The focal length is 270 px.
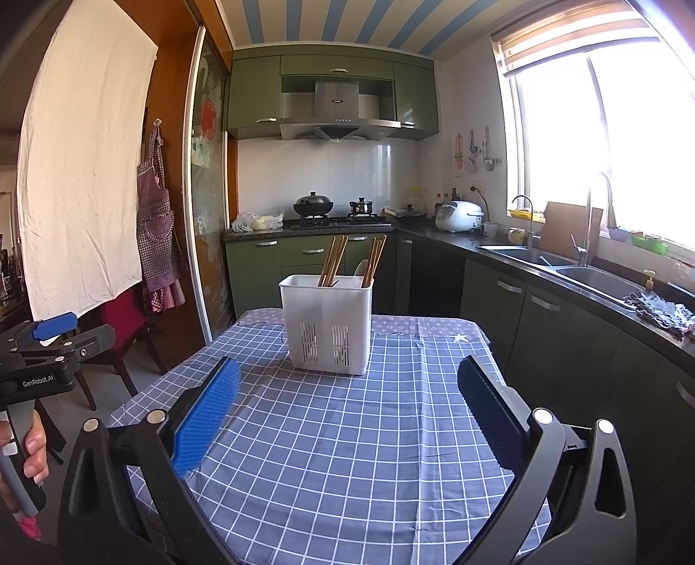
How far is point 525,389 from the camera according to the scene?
0.758 metres

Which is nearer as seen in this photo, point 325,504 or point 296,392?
point 325,504

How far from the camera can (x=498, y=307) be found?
3.045 feet

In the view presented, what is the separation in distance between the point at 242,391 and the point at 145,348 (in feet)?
6.433

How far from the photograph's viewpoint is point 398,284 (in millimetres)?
2031

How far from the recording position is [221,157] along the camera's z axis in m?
1.730

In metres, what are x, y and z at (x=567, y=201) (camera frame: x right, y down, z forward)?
(1.241, -0.474, 1.048)

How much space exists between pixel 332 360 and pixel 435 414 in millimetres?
191

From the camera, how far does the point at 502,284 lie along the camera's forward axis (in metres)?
0.871

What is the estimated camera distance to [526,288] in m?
0.769

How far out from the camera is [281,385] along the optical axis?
41.3 centimetres

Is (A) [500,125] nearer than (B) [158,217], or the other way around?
(B) [158,217]

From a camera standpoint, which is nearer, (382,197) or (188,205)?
(188,205)

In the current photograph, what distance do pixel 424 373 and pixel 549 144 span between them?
5.303ft

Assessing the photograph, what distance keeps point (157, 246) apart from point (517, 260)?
1.654 m

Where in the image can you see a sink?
(557, 260)

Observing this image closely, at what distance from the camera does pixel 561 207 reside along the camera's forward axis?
101.8cm

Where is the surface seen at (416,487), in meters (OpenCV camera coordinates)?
(0.079, 0.221, 0.226)
